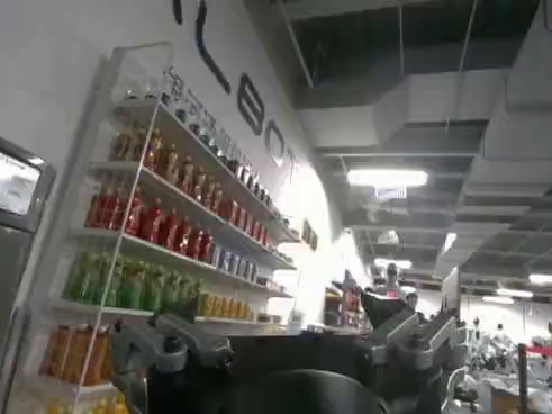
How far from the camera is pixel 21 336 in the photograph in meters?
1.475

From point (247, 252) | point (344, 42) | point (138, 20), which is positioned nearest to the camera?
point (138, 20)

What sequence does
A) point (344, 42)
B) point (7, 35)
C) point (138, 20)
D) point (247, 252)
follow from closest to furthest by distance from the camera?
1. point (7, 35)
2. point (138, 20)
3. point (247, 252)
4. point (344, 42)

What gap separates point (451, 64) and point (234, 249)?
10.935 ft

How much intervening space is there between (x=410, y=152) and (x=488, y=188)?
150.7 cm

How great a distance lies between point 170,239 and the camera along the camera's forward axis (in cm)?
202.3

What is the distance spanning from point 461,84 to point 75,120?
4380mm

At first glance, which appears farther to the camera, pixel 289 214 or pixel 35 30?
pixel 289 214

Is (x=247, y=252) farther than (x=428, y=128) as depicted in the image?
No

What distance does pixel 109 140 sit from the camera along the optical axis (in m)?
1.818

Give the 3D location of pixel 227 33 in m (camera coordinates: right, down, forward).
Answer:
(-0.405, -1.444, 3.111)

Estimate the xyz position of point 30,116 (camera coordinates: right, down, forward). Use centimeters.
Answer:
(-102.8, -37.9, 152.6)

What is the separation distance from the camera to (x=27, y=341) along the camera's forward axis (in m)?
1.473

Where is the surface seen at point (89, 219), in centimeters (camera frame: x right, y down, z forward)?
(-87.3, 6.1, 170.8)

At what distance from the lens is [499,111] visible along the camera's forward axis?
173.07 inches

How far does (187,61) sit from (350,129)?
303.2cm

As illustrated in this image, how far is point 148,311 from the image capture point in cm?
188.2

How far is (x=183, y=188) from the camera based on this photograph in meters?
2.067

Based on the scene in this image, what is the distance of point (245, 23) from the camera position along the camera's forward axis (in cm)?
343.4

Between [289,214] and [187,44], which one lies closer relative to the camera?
[187,44]

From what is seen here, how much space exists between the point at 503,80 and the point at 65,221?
4.723 metres

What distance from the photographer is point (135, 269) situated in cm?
180.3

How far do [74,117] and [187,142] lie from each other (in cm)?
55.7
